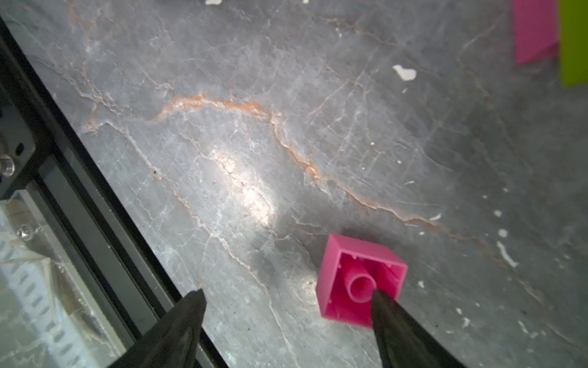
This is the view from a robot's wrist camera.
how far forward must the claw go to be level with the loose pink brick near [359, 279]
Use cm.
0.7 cm
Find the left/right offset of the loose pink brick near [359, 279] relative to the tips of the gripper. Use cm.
right 3.3 cm
